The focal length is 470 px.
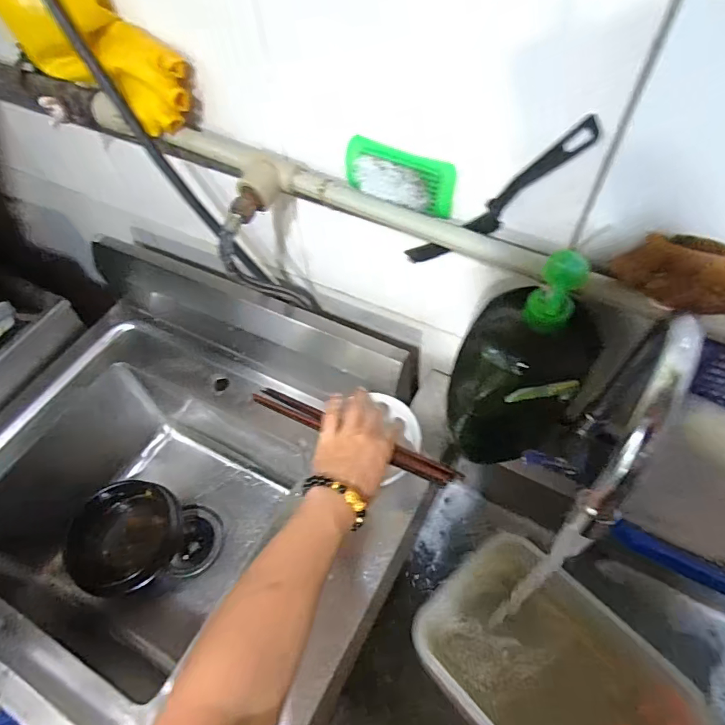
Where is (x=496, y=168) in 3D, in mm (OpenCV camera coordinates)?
(113, -160, 407)

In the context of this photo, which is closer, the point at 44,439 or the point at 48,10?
the point at 48,10

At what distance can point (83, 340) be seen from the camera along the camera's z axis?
0.729 m

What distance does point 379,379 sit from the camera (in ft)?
1.852

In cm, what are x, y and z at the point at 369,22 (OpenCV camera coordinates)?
(0.6, -26.9, 39.7)

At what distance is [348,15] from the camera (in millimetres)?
398

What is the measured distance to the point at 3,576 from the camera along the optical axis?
1.984 ft

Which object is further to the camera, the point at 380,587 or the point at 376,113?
the point at 380,587

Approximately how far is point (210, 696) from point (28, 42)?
57.4cm

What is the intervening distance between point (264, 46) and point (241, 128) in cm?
9.6

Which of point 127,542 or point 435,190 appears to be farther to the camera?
point 127,542

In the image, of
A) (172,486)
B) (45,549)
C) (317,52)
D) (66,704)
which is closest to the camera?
(317,52)

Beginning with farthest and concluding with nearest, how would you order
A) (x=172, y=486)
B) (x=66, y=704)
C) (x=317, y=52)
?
(x=172, y=486) → (x=66, y=704) → (x=317, y=52)

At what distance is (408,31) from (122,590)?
75.7 centimetres

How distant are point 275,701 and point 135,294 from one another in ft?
2.080

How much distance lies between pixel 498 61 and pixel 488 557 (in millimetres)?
424

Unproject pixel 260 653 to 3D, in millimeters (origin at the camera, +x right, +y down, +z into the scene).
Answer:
(-61, 177, 277)

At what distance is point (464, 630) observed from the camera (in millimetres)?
471

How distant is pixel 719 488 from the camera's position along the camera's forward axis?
1.455 feet

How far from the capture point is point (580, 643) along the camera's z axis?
0.447 m

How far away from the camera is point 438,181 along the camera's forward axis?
0.429 meters

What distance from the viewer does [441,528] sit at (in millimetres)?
666

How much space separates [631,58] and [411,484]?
479mm
